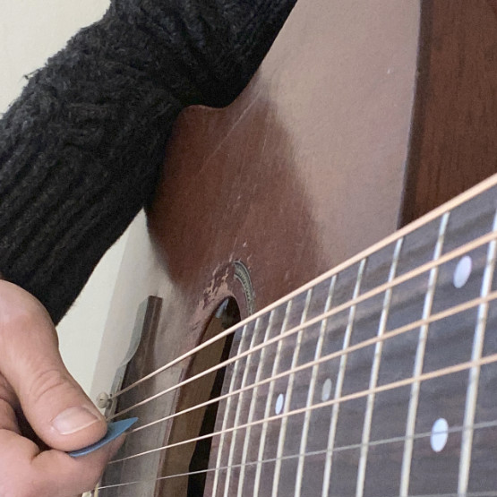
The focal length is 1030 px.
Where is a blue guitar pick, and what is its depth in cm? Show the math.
Position in the image: (108, 437)
Opposite edges: (72, 457), (138, 418)
Size in the image = √((138 − 72)² + (457 − 418)²) = 77 px
Actual size ≈ 2.6 cm
Distance = focal length × actual size ÷ size in the image = 1030 × 2.6 ÷ 77 = 34.8 cm
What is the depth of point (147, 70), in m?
0.403
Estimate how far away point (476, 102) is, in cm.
26.9
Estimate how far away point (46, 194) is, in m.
0.402
